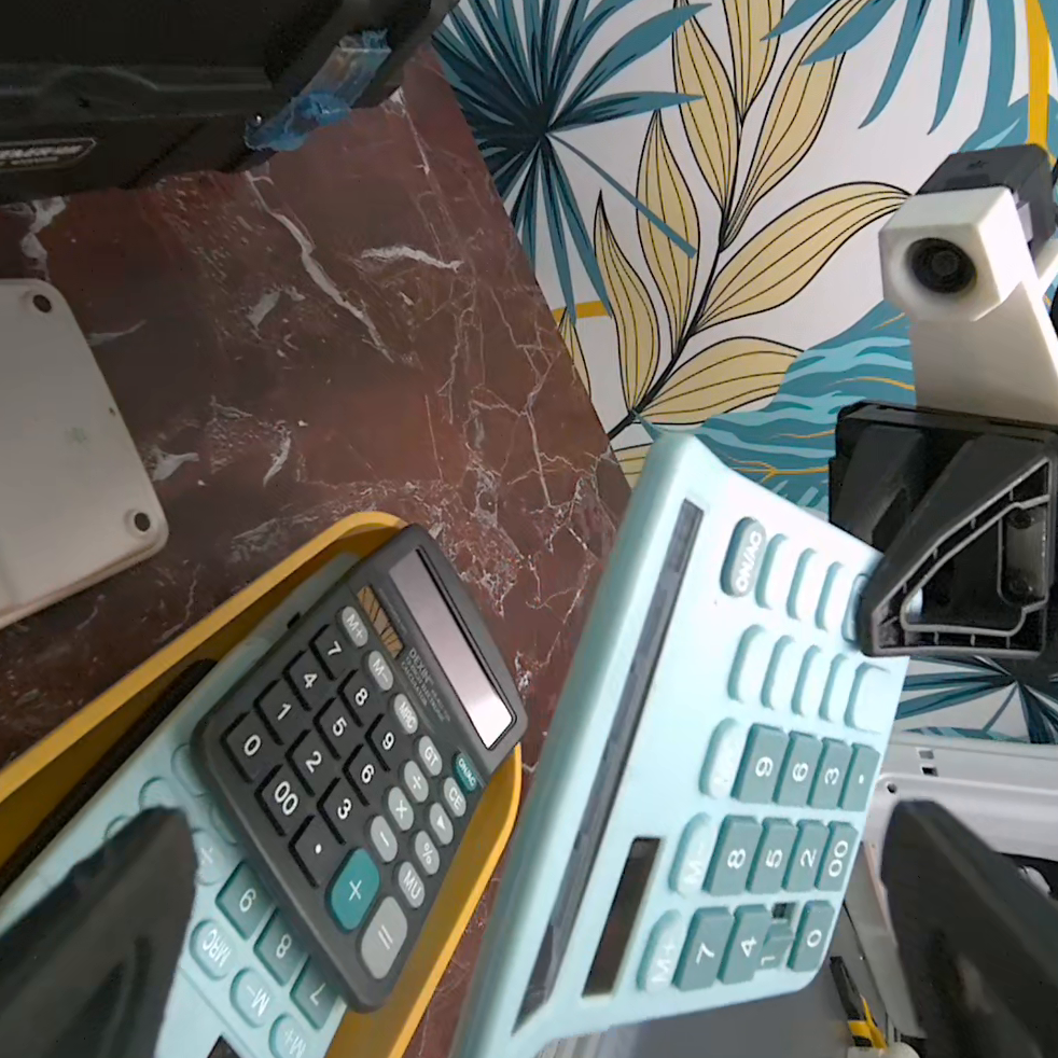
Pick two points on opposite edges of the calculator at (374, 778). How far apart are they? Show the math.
True size ≈ 14.9 cm
Endpoints: (254, 890), (502, 661)
Size in the image = √((502 − 254)² + (890 − 661)²) = 338 px
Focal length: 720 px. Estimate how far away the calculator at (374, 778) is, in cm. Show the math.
Distance from the camera = focal length × true size ÷ size in the image = 720 × 14.9 ÷ 338 = 31.7 cm
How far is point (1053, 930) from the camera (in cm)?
6.9
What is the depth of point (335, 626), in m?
0.303
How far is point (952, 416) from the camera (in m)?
0.250
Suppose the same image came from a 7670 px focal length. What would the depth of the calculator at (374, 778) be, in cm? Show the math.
Distance from the camera = focal length × true size ÷ size in the image = 7670 × 14.9 ÷ 338 = 338.1 cm
